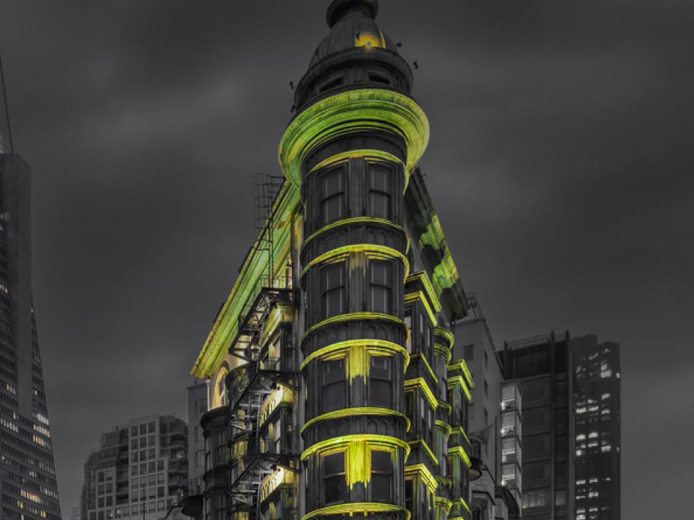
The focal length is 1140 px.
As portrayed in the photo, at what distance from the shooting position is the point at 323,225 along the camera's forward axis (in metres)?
56.6

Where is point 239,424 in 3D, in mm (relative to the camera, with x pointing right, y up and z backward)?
(-6588, -10161, -69895)

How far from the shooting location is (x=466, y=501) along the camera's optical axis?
74.1m

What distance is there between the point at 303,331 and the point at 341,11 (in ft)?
64.2

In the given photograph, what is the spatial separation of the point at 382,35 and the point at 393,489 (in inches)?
997

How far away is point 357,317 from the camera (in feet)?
175

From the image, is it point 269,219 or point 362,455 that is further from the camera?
point 269,219

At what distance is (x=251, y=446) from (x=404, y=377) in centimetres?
1501

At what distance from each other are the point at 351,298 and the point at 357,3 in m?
21.0

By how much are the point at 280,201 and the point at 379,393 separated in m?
16.9

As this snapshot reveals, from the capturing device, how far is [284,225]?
66.8 meters

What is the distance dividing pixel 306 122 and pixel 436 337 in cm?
1552

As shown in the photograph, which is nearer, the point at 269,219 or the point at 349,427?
the point at 349,427

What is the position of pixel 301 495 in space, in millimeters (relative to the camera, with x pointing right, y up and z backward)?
(-2258, -11913, -57322)

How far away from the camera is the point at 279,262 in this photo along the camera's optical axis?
6753 cm

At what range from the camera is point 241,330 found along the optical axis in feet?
229

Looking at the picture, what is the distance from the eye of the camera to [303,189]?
59.3 m

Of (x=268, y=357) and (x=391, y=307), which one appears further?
(x=268, y=357)

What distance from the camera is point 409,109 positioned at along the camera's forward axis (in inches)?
2257

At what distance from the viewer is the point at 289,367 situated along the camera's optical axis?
62919mm

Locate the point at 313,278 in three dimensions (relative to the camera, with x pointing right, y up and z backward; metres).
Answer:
(-1.64, -0.89, -55.91)
